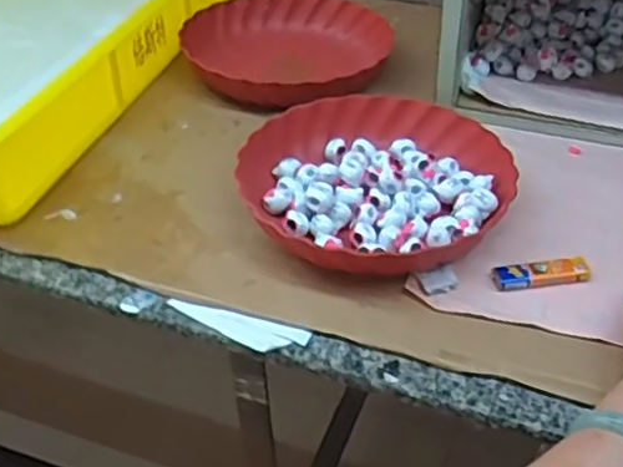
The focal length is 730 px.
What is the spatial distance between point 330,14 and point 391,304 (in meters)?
0.51

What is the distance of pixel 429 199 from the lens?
65.2cm

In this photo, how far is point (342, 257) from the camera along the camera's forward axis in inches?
22.27

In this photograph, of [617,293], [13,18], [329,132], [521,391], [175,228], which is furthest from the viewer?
[13,18]

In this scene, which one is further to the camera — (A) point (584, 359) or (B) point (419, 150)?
(B) point (419, 150)

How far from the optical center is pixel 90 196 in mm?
699

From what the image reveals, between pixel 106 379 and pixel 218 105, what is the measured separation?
838mm

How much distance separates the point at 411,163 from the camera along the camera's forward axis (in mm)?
696

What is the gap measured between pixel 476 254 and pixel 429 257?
6.0cm

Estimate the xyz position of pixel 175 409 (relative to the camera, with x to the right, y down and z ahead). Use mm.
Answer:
(-265, 345, 1474)

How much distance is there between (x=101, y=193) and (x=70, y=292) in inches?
4.84

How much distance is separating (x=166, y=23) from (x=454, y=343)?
21.36 inches

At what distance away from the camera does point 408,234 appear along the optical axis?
0.61 meters

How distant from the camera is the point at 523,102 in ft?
2.57

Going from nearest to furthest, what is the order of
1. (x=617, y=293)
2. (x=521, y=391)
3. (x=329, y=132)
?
(x=521, y=391) < (x=617, y=293) < (x=329, y=132)

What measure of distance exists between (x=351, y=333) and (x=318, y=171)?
0.19 meters

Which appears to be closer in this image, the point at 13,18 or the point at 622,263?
the point at 622,263

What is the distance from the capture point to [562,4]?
0.91 metres

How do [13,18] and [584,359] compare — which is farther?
[13,18]

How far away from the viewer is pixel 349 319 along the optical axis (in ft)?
1.85

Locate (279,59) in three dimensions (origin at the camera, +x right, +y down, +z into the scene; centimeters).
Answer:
(-4.0, -22.2, 92.8)

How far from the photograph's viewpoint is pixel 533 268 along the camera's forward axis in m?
0.59

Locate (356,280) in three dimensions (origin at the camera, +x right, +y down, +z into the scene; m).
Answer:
(0.038, 0.039, 0.594)
